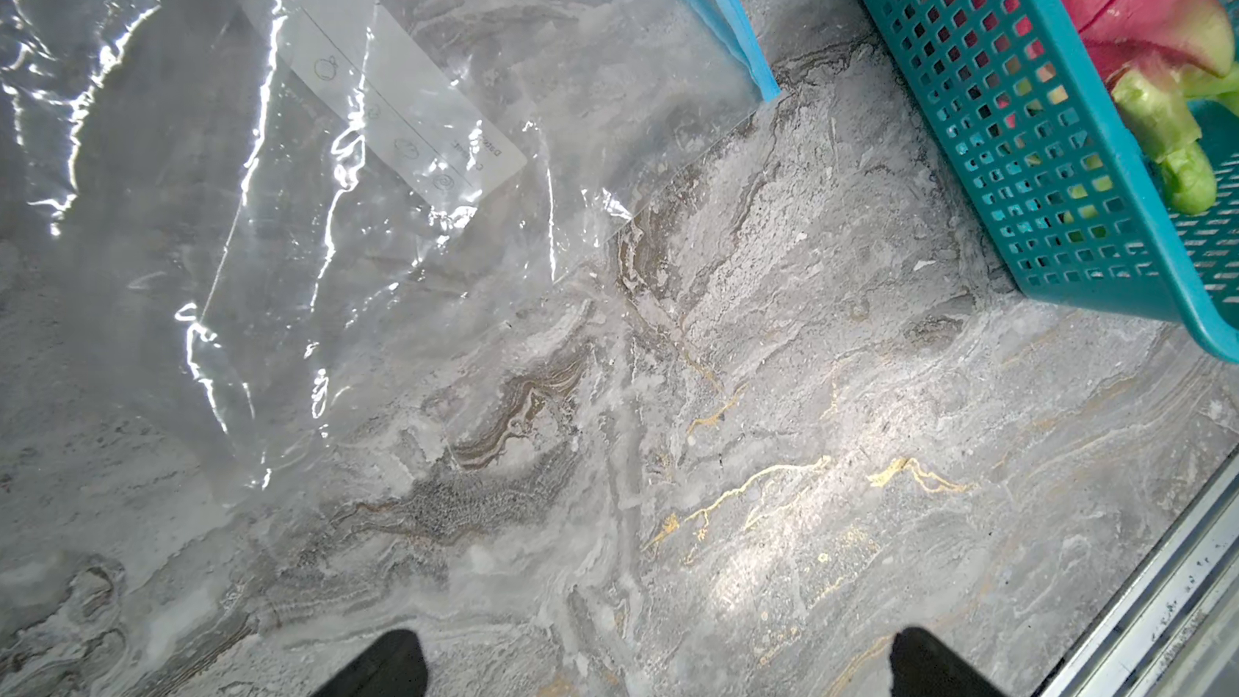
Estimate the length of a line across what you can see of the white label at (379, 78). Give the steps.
Physical size ≈ 5.1 cm
Opposite edges: (340, 115), (417, 44)
Apparent size = sqrt((417 - 340)^2 + (115 - 44)^2) = 105 px
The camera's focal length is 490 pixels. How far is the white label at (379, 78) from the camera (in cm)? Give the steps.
Depth = focal length * physical size / apparent size = 490 * 5.1 / 105 = 23.8 cm
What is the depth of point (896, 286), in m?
0.295
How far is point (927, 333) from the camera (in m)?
0.299
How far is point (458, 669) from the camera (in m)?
0.249
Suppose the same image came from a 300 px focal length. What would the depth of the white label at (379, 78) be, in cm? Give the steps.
Depth = focal length * physical size / apparent size = 300 * 5.1 / 105 = 14.6 cm
